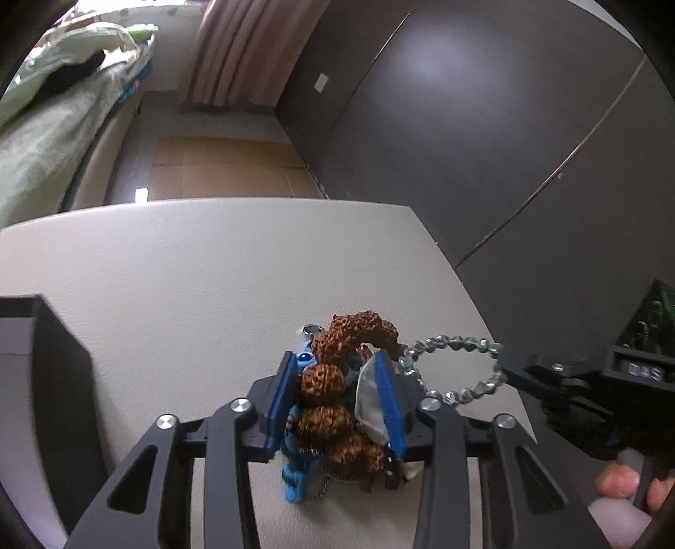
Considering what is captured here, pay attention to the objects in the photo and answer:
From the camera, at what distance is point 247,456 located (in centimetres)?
6.2

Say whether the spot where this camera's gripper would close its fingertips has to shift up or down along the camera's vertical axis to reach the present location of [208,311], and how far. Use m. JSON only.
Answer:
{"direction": "up", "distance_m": 0.023}

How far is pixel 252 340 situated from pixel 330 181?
0.97 metres

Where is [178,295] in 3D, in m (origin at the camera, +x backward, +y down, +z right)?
(-0.122, 0.004, -0.087)

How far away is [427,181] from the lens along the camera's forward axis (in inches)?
25.31

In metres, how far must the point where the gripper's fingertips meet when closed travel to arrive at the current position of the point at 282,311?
0.04

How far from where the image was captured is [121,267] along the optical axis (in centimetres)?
11.0

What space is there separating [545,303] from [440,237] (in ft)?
1.07

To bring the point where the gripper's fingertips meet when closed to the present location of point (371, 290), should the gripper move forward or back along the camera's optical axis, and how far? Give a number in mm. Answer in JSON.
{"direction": "forward", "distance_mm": 60}

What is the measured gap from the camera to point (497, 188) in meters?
0.49

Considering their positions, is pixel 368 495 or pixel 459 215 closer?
pixel 368 495

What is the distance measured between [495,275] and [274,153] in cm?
104.6

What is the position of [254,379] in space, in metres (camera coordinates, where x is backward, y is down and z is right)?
(-0.120, 0.045, -0.042)

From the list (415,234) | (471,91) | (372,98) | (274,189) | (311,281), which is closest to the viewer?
(311,281)

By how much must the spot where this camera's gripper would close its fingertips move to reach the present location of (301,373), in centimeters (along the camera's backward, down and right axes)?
(1.8, 0.3, -1.6)

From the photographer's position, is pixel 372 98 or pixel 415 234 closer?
pixel 415 234

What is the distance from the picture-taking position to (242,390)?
4.47 inches

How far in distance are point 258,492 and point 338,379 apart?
6.8 centimetres

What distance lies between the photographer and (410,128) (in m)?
0.64

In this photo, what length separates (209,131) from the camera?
3.156ft

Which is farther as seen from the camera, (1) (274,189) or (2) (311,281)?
(1) (274,189)

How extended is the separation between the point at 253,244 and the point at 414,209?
635mm

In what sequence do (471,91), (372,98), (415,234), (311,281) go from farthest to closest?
(372,98) > (471,91) > (415,234) > (311,281)

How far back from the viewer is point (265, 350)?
131 mm

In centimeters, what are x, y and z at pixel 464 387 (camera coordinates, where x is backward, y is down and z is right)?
(-18.0, 7.8, 10.1)

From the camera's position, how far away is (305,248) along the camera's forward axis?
7.25 inches

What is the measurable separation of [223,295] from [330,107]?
1.10 metres
